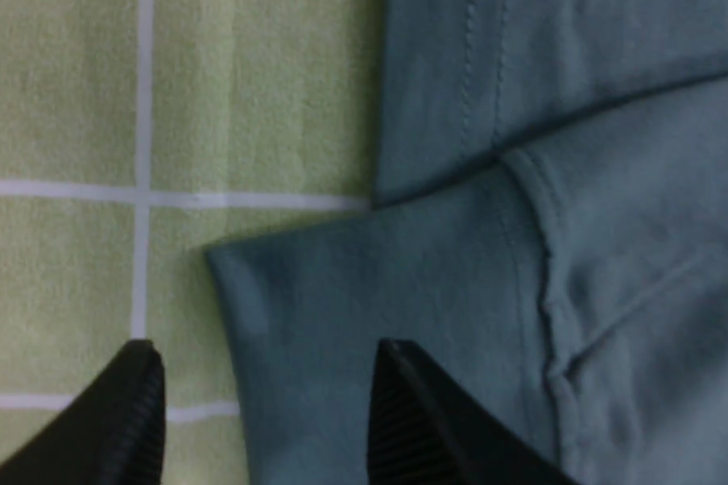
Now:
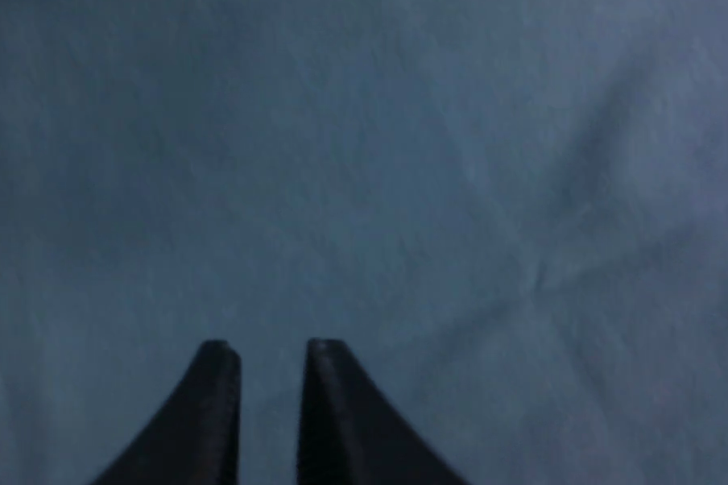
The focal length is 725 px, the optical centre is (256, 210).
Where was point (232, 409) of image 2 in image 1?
on the gripper
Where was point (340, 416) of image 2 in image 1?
on the gripper
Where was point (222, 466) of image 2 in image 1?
on the gripper
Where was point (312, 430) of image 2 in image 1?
on the gripper
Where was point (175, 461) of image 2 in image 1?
on the gripper
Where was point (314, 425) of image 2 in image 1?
on the gripper
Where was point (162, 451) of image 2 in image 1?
on the gripper
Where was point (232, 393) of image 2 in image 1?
on the gripper
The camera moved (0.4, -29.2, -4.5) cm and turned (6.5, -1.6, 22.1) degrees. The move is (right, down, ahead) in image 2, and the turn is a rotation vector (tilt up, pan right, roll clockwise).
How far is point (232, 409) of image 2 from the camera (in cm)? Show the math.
Same point in image 1: it moves with the camera, so can't triangulate
Estimated depth ≈ 9.5 cm
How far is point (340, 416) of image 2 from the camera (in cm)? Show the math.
Same point in image 1: it moves with the camera, so can't triangulate
Estimated depth ≈ 8.9 cm
